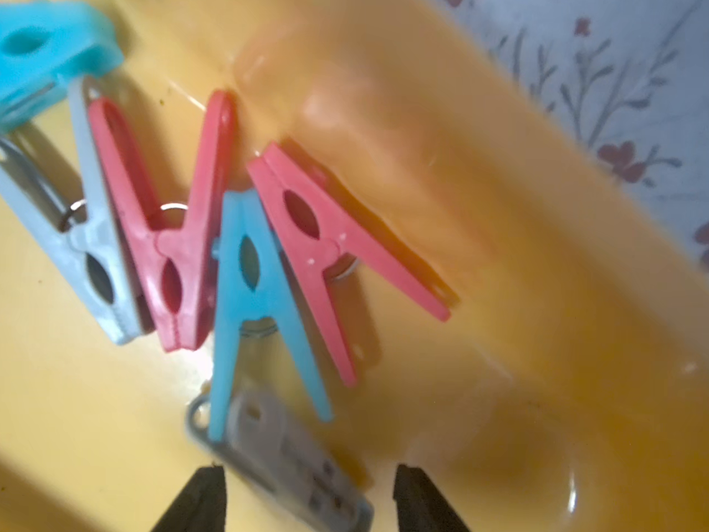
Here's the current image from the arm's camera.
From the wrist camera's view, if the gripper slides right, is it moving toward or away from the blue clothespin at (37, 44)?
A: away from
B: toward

A

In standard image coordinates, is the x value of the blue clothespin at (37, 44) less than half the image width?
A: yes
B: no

A

